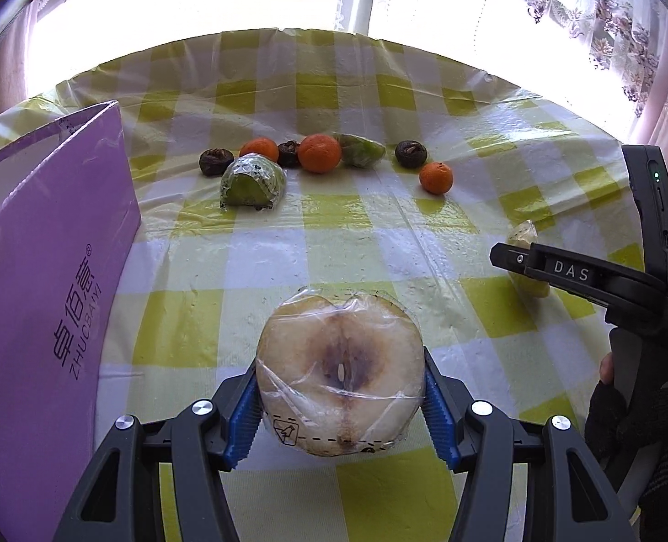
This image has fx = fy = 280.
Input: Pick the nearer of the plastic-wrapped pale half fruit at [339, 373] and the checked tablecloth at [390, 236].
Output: the plastic-wrapped pale half fruit
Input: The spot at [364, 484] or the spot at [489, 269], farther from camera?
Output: the spot at [489, 269]
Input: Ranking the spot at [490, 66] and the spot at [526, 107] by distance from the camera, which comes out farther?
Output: the spot at [490, 66]
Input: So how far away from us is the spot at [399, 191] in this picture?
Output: ~290 mm
